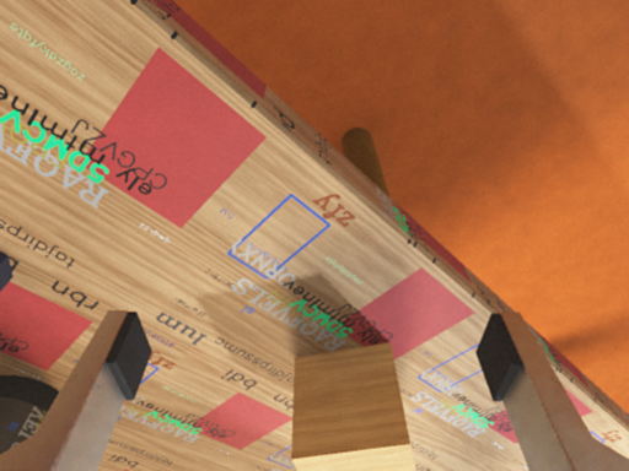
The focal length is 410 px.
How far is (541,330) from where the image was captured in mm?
1660

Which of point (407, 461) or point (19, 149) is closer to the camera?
point (19, 149)

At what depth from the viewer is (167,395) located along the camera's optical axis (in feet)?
0.91

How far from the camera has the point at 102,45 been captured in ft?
0.48

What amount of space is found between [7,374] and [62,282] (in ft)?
0.33

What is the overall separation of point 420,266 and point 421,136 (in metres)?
1.02

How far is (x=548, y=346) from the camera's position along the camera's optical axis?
28.1 cm

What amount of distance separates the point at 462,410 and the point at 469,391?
0.02 m

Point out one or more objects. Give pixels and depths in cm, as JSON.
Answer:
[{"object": "block", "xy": [349, 412], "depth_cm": 21.8}]

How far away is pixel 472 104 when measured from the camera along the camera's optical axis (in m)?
1.10

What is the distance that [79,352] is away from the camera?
249mm

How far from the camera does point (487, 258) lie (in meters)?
1.43

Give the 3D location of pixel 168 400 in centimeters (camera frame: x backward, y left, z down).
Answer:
(-28.1, 9.9, 11.3)

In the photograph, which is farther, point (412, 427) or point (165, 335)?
point (412, 427)

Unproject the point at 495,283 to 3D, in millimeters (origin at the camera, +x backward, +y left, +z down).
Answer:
(-1500, -660, 177)

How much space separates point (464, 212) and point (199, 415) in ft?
3.87

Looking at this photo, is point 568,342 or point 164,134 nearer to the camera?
point 164,134

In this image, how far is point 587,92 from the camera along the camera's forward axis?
1.08m
